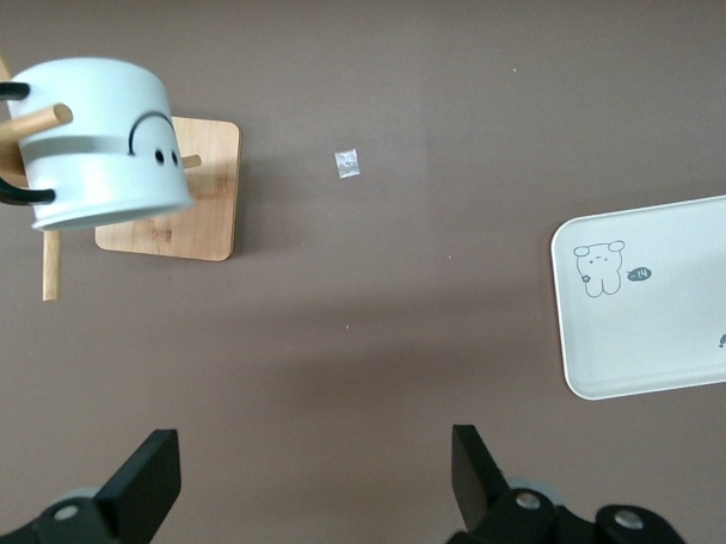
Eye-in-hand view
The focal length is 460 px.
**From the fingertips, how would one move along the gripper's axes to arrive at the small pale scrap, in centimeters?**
Right by 1.0 cm / up by 14.2 cm / forward by 38.1 cm.

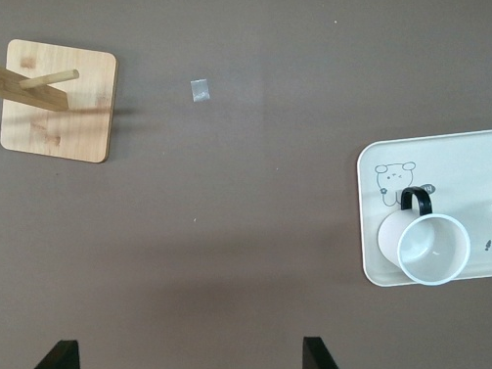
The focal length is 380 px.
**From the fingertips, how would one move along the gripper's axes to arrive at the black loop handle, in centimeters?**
Right by 27.8 cm / up by 4.8 cm / forward by 34.0 cm.

